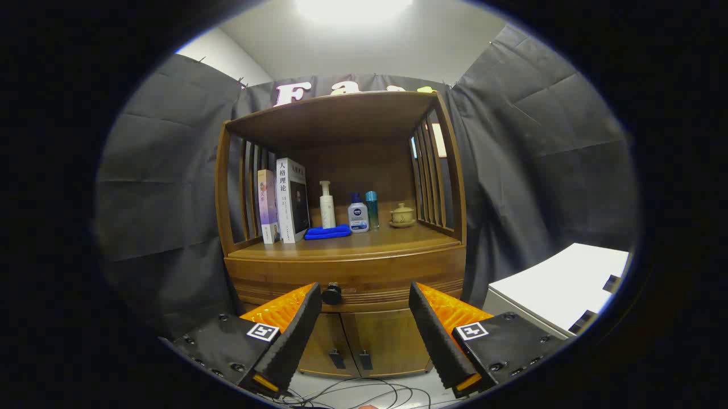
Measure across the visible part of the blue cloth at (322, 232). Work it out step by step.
Actual size ≈ 13.0 cm
Endpoints: (305, 234), (349, 229)
Apparent size = sqrt((349 - 305)^2 + (234 - 229)^2) = 44 px
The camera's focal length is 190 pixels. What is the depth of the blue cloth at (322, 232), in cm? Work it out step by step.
Distance = focal length * actual size / apparent size = 190 * 13.0 / 44 = 56.1 cm
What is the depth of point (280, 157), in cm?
66.6
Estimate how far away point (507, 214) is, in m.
0.804
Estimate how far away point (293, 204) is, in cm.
49.5
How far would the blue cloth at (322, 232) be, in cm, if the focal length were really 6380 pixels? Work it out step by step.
Distance = focal length * actual size / apparent size = 6380 * 13.0 / 44 = 1885.0 cm
